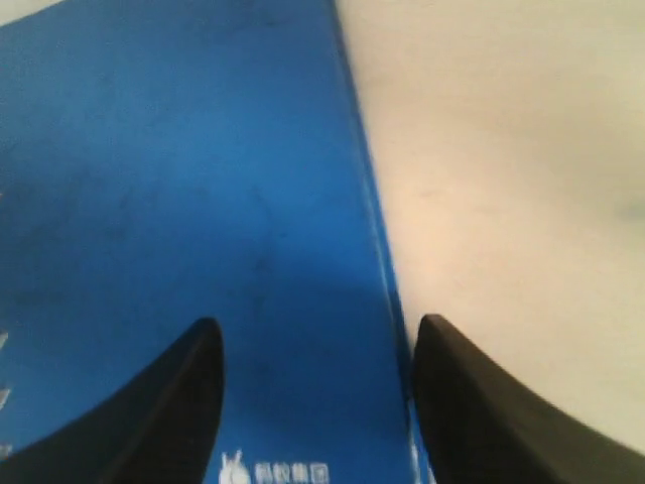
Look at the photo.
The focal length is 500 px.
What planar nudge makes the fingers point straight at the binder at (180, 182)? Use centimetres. Left 4.2 cm, up 3.0 cm
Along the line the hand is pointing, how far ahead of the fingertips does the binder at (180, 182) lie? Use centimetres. 4.8 cm
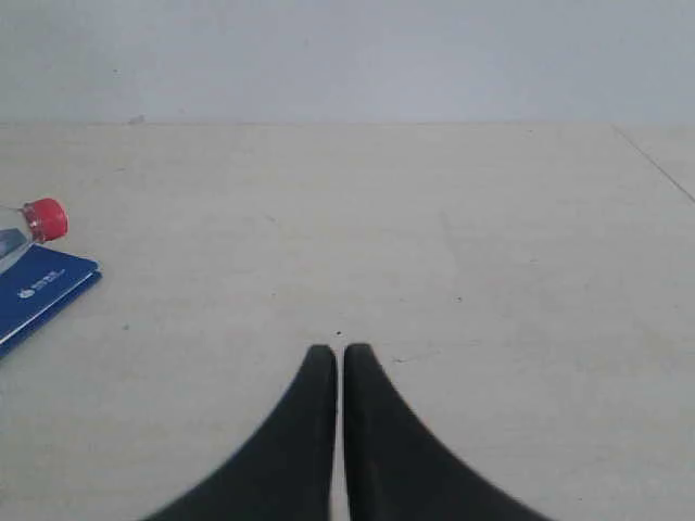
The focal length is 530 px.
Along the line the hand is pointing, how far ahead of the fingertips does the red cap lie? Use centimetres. 29.4 cm
